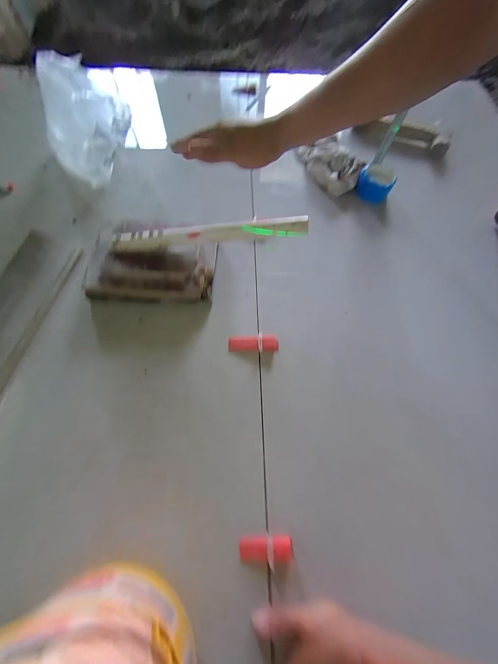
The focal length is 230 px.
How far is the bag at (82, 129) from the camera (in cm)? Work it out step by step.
Endpoints: (75, 57), (99, 188)
True size ~ 27.5 cm
Size in pixels = sqrt((99 - 75)**2 + (188 - 57)**2) = 133 px
Depth = focal length * true size / size in pixels = 230 * 27.5 / 133 = 47.6 cm
